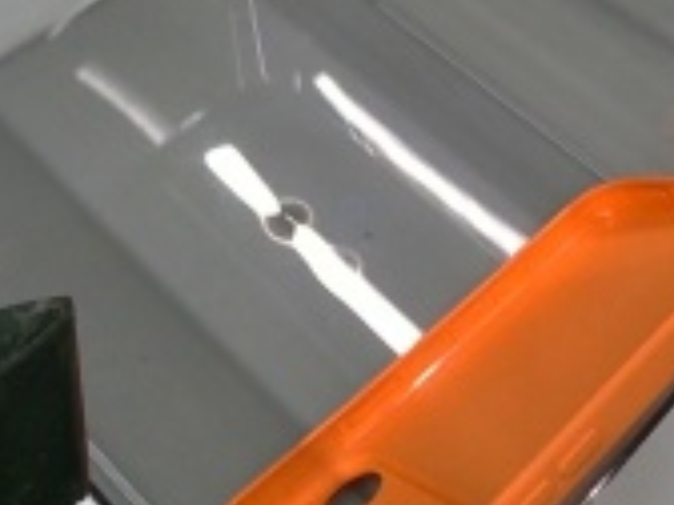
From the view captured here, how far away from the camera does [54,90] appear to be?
0.29 meters

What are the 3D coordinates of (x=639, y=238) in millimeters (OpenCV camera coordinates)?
(85, -4, 239)

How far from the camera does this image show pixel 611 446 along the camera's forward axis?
165mm

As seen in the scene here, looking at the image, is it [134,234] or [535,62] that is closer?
[134,234]

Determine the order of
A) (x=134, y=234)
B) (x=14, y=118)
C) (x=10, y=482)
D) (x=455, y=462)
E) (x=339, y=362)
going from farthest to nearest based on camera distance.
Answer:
(x=14, y=118) > (x=134, y=234) > (x=339, y=362) > (x=455, y=462) > (x=10, y=482)

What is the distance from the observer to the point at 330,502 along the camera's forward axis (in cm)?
21.9

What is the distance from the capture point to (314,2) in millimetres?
307

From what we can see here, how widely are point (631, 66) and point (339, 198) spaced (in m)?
0.11

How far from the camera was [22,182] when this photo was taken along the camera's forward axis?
0.27 meters

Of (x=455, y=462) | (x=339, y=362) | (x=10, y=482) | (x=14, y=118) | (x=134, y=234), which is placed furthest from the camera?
(x=14, y=118)

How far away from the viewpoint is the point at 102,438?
23.2 centimetres

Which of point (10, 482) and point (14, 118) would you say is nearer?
point (10, 482)

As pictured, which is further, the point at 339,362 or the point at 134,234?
the point at 134,234

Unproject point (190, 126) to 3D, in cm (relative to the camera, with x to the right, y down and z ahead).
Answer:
(-4.5, -4.0, 28.1)

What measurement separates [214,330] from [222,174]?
0.05 m

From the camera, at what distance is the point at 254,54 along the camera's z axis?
0.969 ft

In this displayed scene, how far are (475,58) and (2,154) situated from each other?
0.505ft

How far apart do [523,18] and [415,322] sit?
4.89 inches

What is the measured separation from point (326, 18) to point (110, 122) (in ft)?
0.27

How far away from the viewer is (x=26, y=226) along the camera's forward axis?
0.27 meters

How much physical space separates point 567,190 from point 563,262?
0.03m

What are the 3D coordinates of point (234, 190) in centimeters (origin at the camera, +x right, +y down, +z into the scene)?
(-3.0, -1.9, 26.9)

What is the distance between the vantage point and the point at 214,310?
0.25 meters
